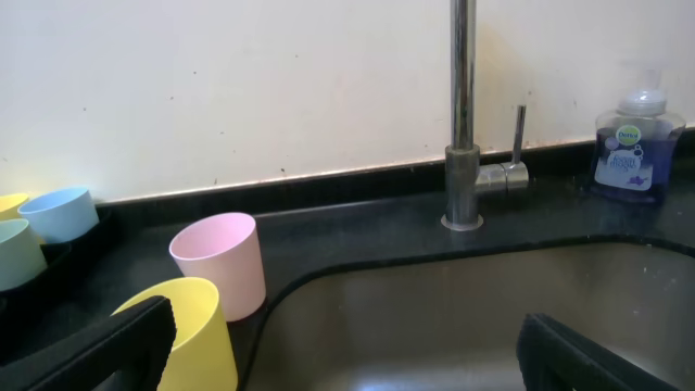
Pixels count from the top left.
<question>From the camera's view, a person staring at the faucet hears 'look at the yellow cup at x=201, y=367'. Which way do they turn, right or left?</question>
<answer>left</answer>
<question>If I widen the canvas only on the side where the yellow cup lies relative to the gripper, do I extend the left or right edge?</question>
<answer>left</answer>
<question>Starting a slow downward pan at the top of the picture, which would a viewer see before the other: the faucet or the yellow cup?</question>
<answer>the faucet</answer>
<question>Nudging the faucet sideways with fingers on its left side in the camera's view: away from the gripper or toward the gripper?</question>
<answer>away from the gripper</answer>
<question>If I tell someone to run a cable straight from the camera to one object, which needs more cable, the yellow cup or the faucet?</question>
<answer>the faucet</answer>
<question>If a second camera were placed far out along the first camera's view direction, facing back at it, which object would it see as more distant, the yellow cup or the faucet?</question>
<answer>the yellow cup</answer>
